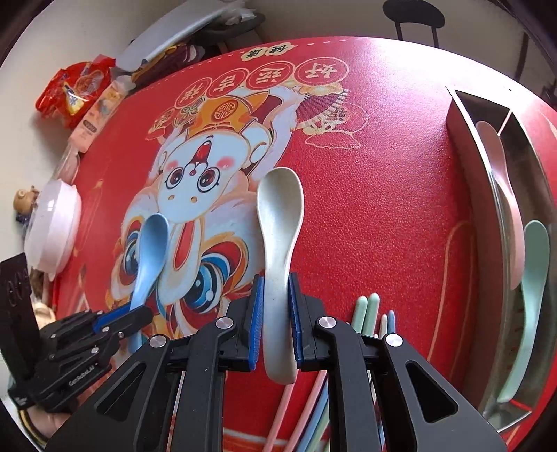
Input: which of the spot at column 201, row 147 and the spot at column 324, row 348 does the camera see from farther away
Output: The spot at column 201, row 147
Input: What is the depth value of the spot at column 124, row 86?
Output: Approx. 46.9 cm
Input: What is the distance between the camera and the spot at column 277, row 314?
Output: Approx. 11.0 cm
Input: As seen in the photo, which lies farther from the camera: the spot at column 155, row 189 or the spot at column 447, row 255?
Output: The spot at column 155, row 189
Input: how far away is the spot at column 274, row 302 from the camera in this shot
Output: Approx. 11.3 cm
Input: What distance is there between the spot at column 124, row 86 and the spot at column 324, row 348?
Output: Approx. 85.3 cm
